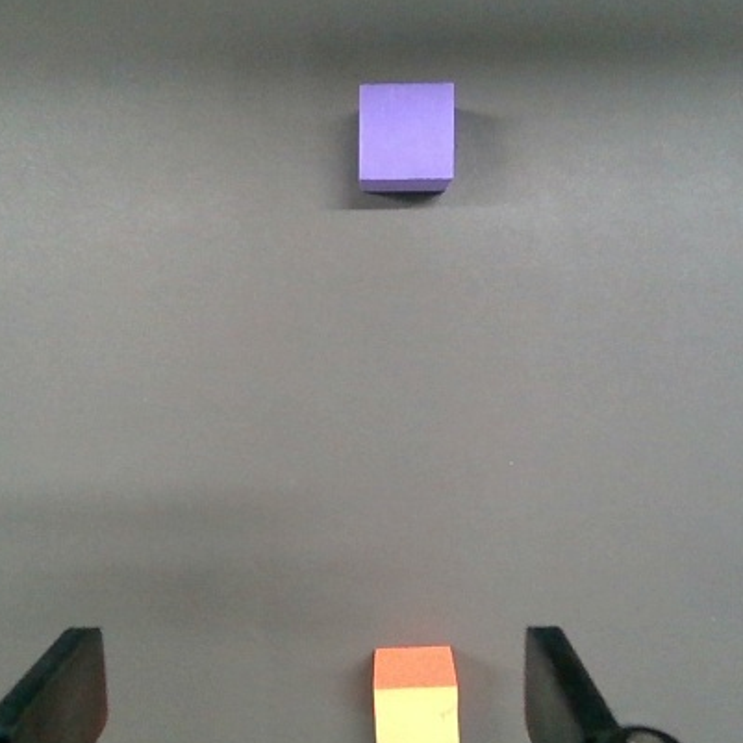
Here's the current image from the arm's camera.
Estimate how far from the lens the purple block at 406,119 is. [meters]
0.458

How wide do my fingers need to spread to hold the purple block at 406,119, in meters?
0.059

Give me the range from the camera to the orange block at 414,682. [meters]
0.518

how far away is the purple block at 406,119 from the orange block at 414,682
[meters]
0.389

